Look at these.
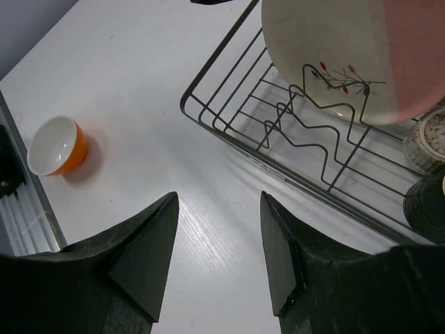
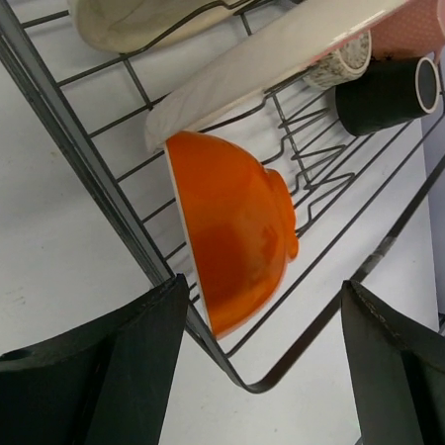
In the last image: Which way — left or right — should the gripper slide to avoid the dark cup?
Left
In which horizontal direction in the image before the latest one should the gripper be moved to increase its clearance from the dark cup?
Left
